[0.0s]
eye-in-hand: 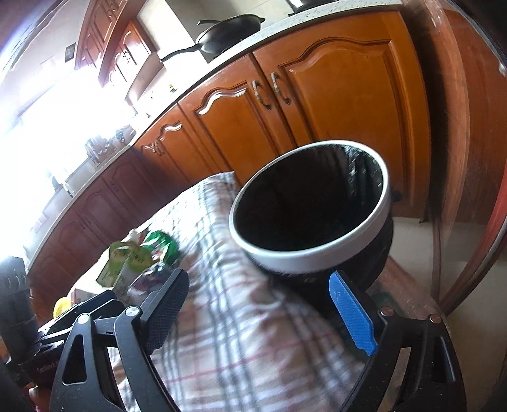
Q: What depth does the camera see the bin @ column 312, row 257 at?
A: Close to 15.7 centimeters.
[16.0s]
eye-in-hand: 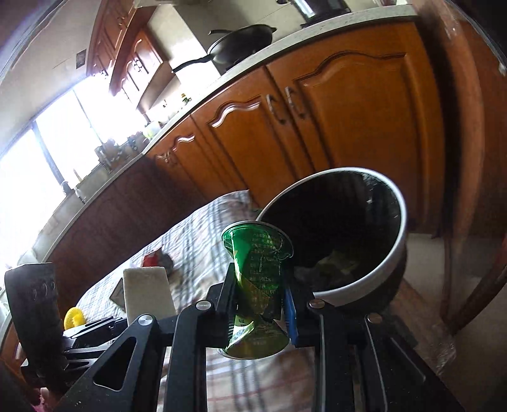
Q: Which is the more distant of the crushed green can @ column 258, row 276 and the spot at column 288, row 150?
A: The spot at column 288, row 150 is further away.
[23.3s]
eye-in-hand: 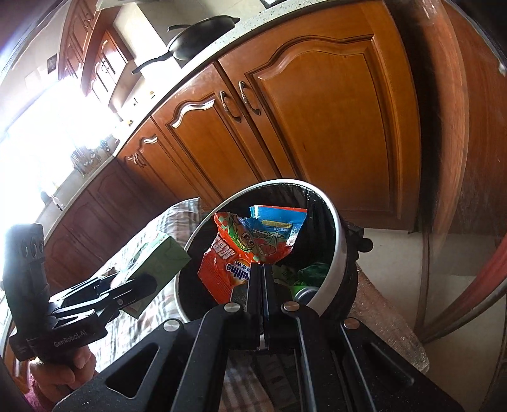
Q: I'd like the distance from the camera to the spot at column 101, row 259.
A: Estimated at 119.9 centimeters.
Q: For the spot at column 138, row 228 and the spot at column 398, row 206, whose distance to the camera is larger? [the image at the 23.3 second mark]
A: The spot at column 138, row 228 is further away.
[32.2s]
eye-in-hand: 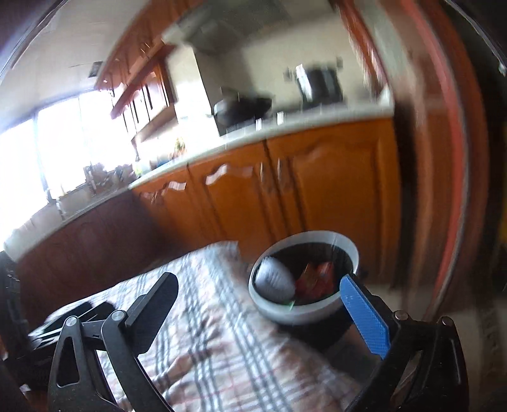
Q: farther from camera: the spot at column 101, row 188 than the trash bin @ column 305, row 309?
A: Yes.
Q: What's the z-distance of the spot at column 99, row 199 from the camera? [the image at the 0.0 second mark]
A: Roughly 115.9 centimeters from the viewpoint.
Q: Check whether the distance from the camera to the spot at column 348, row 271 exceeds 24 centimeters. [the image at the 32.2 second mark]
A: Yes.
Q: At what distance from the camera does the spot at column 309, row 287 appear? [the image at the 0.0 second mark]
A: About 18.9 centimeters from the camera.
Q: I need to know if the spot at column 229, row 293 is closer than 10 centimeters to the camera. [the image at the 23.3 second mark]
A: No.
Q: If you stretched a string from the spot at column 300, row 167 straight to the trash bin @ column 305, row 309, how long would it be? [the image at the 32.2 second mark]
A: Best guess: 51.4 centimeters.
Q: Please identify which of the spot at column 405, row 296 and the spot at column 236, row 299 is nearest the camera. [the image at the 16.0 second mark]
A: The spot at column 236, row 299 is closer.
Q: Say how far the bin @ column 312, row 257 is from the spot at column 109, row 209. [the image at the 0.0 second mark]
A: Just about 163.3 centimeters.
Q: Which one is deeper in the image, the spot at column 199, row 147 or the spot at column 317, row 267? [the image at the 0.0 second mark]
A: The spot at column 199, row 147 is deeper.
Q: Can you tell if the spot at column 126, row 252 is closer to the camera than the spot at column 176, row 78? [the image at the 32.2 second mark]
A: No.
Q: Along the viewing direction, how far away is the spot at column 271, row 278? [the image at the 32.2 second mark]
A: 34.6 centimeters or so.
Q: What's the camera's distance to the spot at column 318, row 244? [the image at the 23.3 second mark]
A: It's about 24.1 centimeters away.
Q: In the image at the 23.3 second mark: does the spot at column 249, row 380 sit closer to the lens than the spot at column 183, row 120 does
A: Yes.
